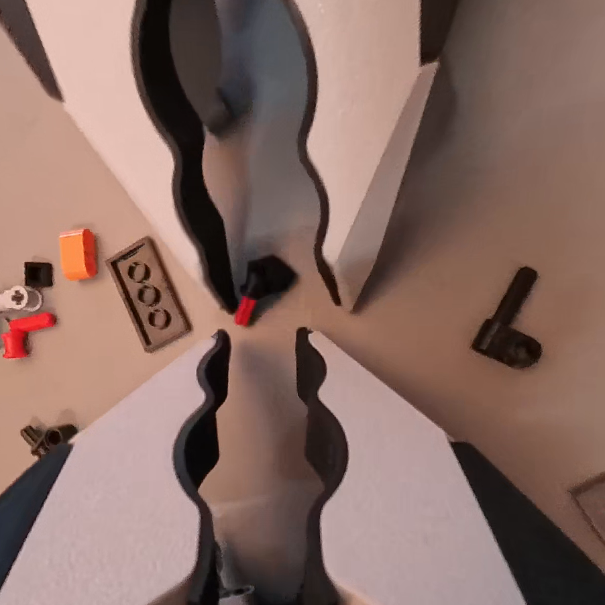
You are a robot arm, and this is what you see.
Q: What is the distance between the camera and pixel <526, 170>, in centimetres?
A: Roughly 15.2 cm from the viewpoint.
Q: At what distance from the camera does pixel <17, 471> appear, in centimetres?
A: 17.1 cm from the camera.
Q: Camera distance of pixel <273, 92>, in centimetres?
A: It's roughly 16.9 cm from the lens.
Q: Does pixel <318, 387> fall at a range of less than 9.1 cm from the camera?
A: No.
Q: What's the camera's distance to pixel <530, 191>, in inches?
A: 6.0 in, roughly.
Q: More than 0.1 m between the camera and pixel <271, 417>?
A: Yes.
